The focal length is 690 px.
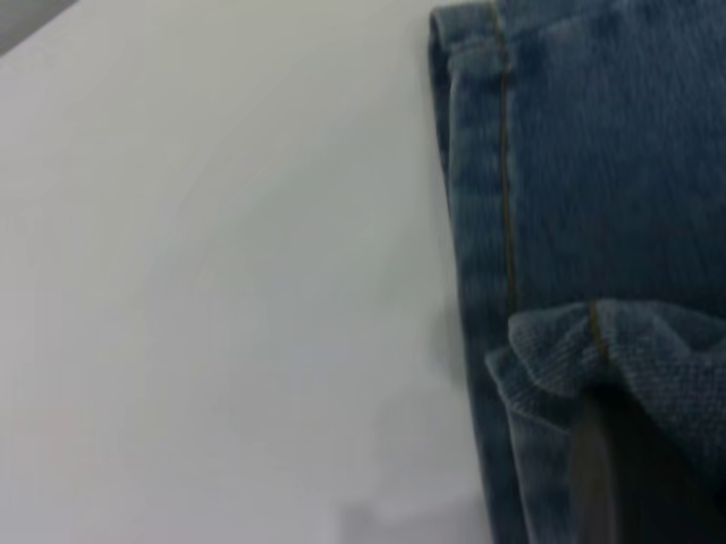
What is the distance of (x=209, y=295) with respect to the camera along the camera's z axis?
22.1 cm

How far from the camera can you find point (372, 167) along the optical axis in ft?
0.72

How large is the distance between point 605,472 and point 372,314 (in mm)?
110

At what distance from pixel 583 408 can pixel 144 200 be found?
0.574ft

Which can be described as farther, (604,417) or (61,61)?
(61,61)

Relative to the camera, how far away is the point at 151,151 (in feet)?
0.81

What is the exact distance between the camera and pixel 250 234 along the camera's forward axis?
0.22 meters

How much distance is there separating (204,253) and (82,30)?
4.84 inches

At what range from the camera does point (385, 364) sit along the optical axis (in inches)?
7.75

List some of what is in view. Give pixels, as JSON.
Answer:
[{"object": "leg hem", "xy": [500, 228]}]

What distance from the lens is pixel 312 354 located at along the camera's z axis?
0.670 ft

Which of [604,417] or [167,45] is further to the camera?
[167,45]

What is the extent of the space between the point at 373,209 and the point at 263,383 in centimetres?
6.2

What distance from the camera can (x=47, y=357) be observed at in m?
0.23

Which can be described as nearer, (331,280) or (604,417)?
(604,417)

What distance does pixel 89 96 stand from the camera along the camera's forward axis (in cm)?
26.8

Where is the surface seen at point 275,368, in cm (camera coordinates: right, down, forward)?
(-2.8, 2.6, 20.6)

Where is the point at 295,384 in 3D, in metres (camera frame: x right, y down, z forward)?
(-0.022, 0.031, 0.203)
